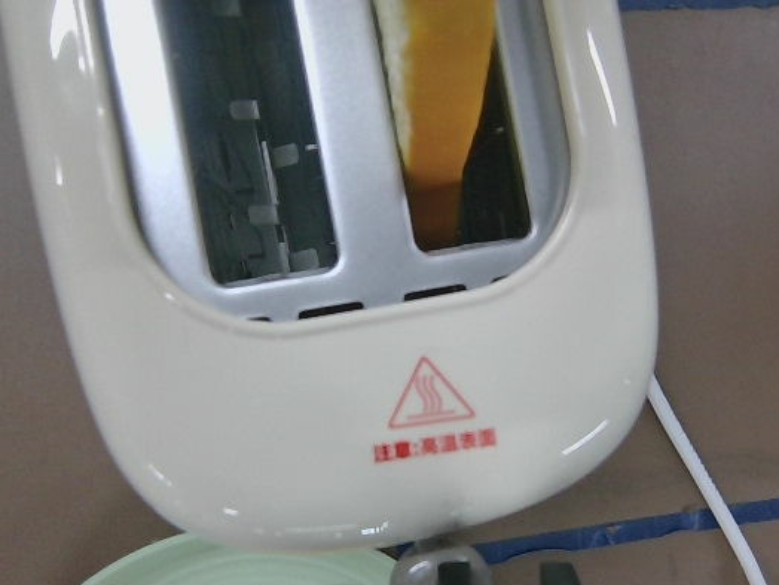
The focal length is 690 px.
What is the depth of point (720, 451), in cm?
31.7
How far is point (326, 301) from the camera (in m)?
0.142
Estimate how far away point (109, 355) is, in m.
0.133
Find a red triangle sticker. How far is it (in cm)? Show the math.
Position in the image: (430, 401)
Endpoints: (402, 428), (451, 384)
Span in the image = sqrt((451 - 402)^2 + (428 - 384)^2) = 66 px
Physical span ≈ 1.3 cm
Depth = focal length * physical span / span in the image = 690 * 1.3 / 66 = 13.6 cm
